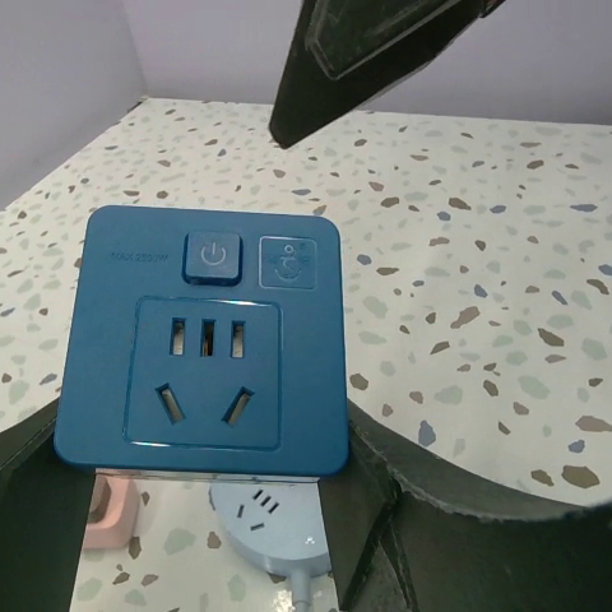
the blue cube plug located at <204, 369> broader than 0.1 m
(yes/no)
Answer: No
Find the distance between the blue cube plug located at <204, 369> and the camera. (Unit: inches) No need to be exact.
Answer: 4 in
